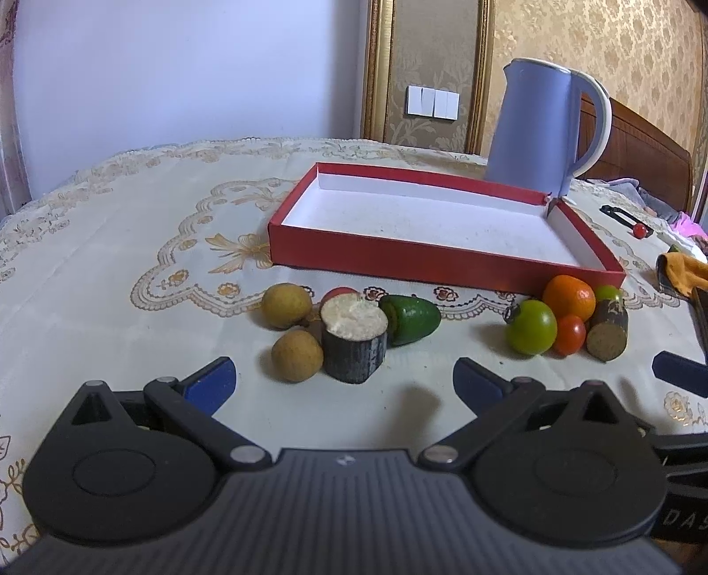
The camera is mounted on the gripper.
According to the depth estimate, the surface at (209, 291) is 22.0 cm from the camera.
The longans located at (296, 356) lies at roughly 15.5 cm from the camera.
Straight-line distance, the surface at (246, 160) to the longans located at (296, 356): 44.4 cm.
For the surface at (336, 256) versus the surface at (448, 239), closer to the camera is the surface at (336, 256).
